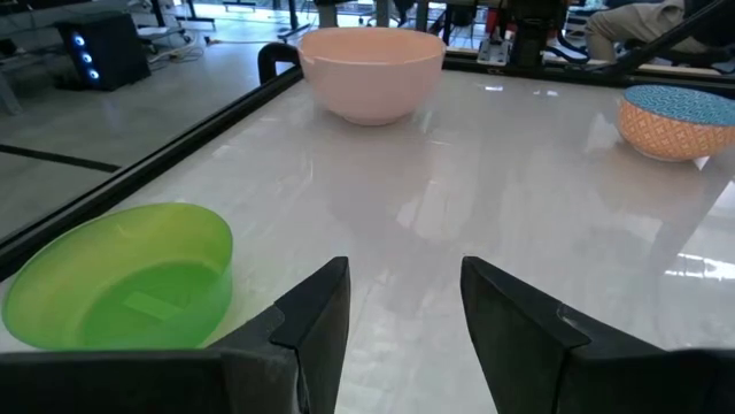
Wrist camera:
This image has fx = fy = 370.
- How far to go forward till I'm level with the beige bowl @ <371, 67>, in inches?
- 13.3 in.
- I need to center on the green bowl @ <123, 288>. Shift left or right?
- Left.
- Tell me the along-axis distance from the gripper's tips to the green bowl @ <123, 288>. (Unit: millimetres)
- 129 mm.
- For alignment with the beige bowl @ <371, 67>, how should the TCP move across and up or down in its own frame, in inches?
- Left by 0.4 in, up by 2.5 in.
